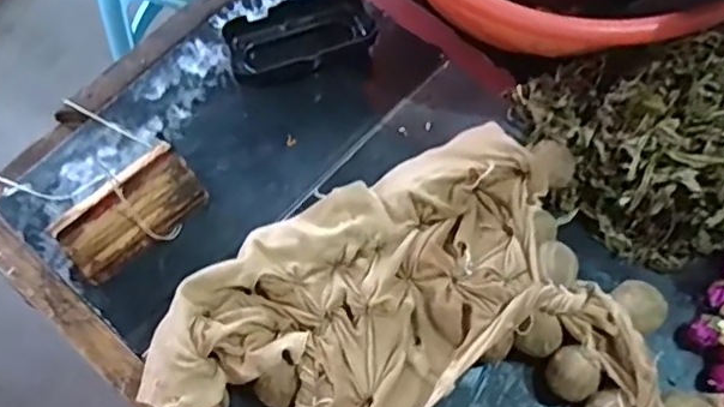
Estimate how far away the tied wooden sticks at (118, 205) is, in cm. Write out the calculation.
Edges: (70, 261), (192, 171)
Physical span ≈ 10.0 cm
Apparent span = √((192 − 70)² + (261 − 171)²) = 152 px
Focal length ≈ 670 px
Depth = focal length × physical span ÷ apparent span = 670 × 10.0 ÷ 152 = 44.1 cm
